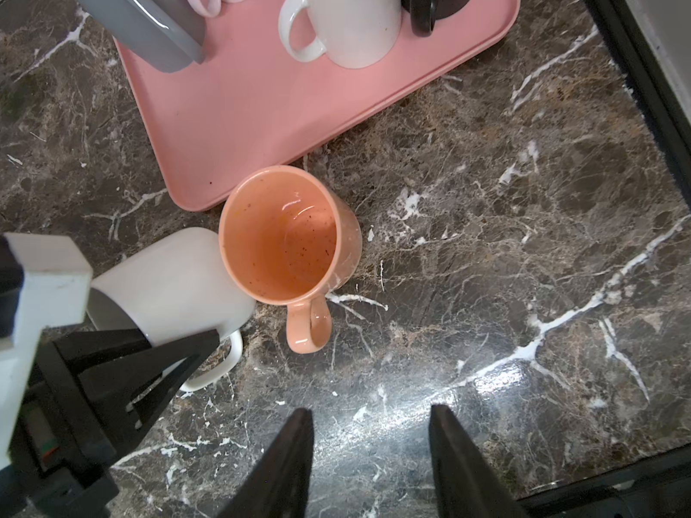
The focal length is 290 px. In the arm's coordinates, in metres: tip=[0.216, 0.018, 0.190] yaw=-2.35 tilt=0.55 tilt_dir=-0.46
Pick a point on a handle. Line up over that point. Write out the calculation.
Handle: pixel (307, 322)
Where the gripper would land: (405, 324)
Error right in the image ≈ -0.061 m
Error up in the image ≈ 0.013 m
Image right, in the arm's axes = (cos(yaw), sin(yaw)) = (cos(-2.35), sin(-2.35)) = (-0.703, -0.711)
Image up, in the arm's axes = (-sin(yaw), cos(yaw)) = (0.711, -0.703)
Move = error right × image right + error up × image up = -0.061 × (-0.703, -0.711) + 0.013 × (0.711, -0.703) = (0.052, 0.034) m
Goal = tip + move = (0.216, 0.018) + (0.052, 0.034) = (0.268, 0.052) m
Distance to move = √(0.052² + 0.034²) = 0.062 m
Already lined up (within 0.02 m)? 0.062 ≥ 0.02, so no
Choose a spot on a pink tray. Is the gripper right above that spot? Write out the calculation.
Pink tray: pixel (235, 115)
Where the gripper would land: (405, 324)
Error right in the image ≈ -0.177 m
Error up in the image ≈ 0.201 m
Image right, in the arm's axes = (cos(yaw), sin(yaw)) = (cos(-2.35), sin(-2.35)) = (-0.703, -0.711)
Image up, in the arm's axes = (-sin(yaw), cos(yaw)) = (0.711, -0.703)
Move = error right × image right + error up × image up = -0.177 × (-0.703, -0.711) + 0.201 × (0.711, -0.703) = (0.267, -0.015) m
Goal = tip + move = (0.216, 0.018) + (0.267, -0.015) = (0.483, 0.003) m
Distance to move = √(0.267² + (-0.015)²) = 0.267 m
Lined up (within 0.02 m)? 0.267 ≥ 0.02, so no
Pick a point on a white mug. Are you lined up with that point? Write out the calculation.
White mug: pixel (356, 26)
Where the gripper would land: (405, 324)
Error right in the image ≈ -0.035 m
Error up in the image ≈ 0.236 m
Image right, in the arm's axes = (cos(yaw), sin(yaw)) = (cos(-2.35), sin(-2.35)) = (-0.703, -0.711)
Image up, in the arm's axes = (-sin(yaw), cos(yaw)) = (0.711, -0.703)
Move = error right × image right + error up × image up = -0.035 × (-0.703, -0.711) + 0.236 × (0.711, -0.703) = (0.192, -0.141) m
Goal = tip + move = (0.216, 0.018) + (0.192, -0.141) = (0.408, -0.123) m
Distance to move = √(0.192² + (-0.141)²) = 0.238 m
Lined up (within 0.02 m)? 0.238 ≥ 0.02, so no
